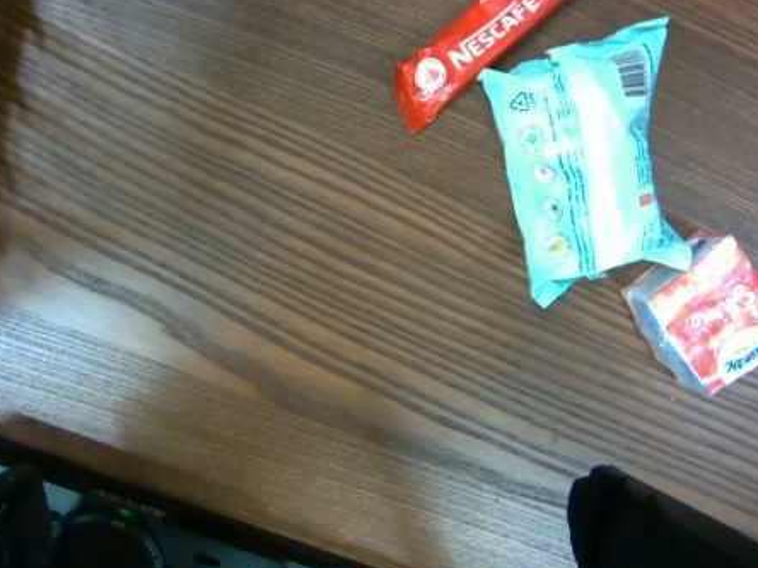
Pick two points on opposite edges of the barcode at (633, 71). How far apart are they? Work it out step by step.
Actual size ≈ 2.2 cm
Edges: (625, 51), (643, 96)
Size in the image = √((643 - 625)² + (96 - 51)²) = 48 px
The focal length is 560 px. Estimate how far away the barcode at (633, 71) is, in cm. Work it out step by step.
Depth = focal length · actual size / size in the image = 560 · 2.2 / 48 = 25.7 cm
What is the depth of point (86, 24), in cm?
27.3
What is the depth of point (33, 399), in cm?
33.0
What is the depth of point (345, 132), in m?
0.29
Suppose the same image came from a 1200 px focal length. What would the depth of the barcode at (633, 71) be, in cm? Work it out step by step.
Depth = focal length · actual size / size in the image = 1200 · 2.2 / 48 = 55.0 cm
